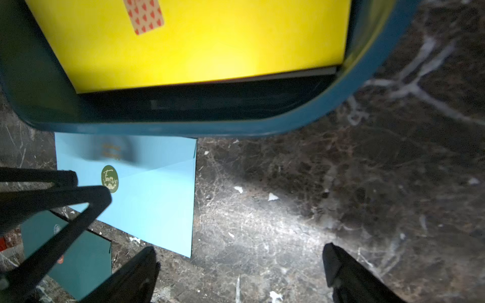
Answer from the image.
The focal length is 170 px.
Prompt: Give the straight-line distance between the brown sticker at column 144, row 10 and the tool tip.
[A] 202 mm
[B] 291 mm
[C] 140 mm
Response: [C]

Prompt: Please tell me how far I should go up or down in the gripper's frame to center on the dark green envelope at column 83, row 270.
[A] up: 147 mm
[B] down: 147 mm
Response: [B]

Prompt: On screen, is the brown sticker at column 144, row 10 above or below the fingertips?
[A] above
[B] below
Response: [A]

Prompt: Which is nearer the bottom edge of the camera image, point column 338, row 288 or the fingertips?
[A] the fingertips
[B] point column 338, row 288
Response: [B]

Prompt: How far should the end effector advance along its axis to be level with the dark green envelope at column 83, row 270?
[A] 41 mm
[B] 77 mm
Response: [B]

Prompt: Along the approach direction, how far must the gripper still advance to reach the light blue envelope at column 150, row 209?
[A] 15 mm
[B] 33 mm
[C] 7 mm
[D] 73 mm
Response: [D]

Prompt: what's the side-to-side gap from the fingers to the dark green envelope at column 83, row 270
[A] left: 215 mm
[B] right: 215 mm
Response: [A]

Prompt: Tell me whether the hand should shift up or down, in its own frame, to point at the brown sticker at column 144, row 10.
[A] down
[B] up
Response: [B]

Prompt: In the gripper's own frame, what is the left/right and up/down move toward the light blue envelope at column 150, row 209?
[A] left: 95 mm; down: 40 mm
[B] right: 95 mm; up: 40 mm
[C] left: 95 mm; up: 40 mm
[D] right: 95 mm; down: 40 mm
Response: [A]

